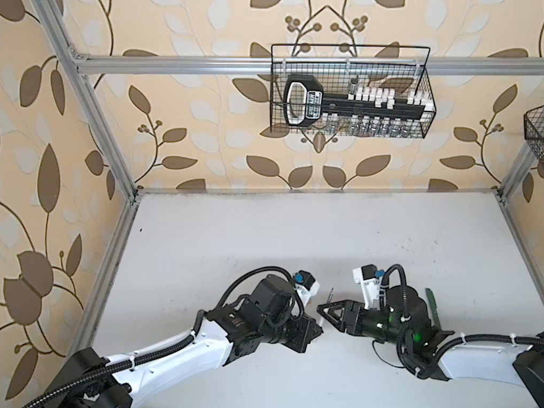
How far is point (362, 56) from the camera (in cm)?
92.6
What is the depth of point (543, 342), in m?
0.507
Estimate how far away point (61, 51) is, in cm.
89.4
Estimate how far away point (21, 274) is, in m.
0.790
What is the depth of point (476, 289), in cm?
99.6
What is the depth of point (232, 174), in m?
1.210
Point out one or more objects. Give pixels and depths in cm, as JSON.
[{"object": "black tool in basket", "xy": [305, 104], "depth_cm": 85.3}]
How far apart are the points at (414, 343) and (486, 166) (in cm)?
72.9
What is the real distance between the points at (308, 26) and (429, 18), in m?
0.266
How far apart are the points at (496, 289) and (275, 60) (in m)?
0.787
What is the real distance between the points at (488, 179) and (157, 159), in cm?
101.5
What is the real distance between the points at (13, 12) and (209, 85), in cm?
40.9
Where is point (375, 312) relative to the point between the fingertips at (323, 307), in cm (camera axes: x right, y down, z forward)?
9.9, -0.4, -7.4
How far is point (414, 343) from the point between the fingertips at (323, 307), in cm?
21.9
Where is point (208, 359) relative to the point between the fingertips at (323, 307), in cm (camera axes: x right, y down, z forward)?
-18.5, 1.8, -29.3
